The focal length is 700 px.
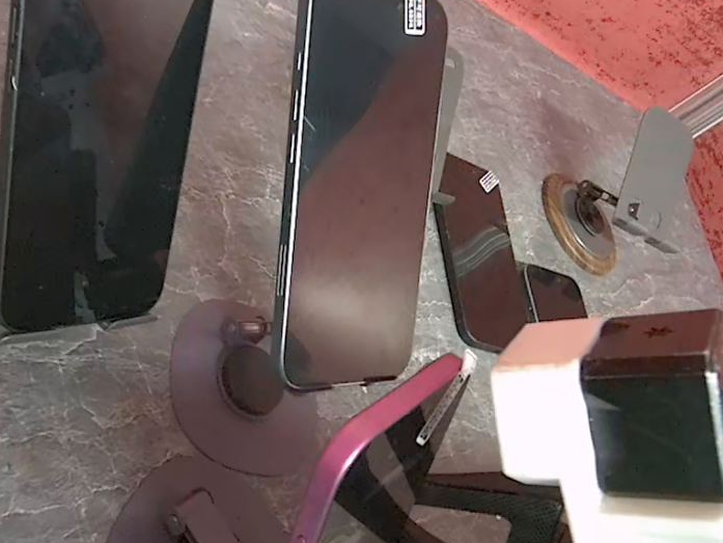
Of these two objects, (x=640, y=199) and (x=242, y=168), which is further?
(x=640, y=199)

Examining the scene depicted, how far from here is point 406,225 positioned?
0.295 m

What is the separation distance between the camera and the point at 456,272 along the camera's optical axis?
0.486m

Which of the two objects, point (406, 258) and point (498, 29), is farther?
point (498, 29)

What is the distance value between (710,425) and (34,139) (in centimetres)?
20.4

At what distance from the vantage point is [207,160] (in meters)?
0.385

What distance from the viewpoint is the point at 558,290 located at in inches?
22.29

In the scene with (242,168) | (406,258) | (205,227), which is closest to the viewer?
(406,258)

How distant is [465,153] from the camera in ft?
1.896

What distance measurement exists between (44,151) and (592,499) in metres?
0.191

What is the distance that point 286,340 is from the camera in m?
0.262

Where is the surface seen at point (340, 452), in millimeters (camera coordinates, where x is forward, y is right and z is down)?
(169, -6, 41)

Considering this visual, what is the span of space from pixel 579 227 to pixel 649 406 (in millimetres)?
515

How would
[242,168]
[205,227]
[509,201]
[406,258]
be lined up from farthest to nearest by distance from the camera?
[509,201] → [242,168] → [205,227] → [406,258]

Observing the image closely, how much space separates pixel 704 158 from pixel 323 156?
0.835 metres

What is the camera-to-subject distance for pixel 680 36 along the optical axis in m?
0.865

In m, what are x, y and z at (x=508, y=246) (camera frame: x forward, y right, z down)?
(0.542, 0.107, -0.016)

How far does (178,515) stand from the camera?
0.266 m

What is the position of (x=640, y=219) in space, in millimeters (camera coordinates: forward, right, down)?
(601, 223, -37)

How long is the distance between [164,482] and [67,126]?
14.0 cm

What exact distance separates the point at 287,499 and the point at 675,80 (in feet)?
2.633

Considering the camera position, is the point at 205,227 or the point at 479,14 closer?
the point at 205,227

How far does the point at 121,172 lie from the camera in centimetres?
25.3
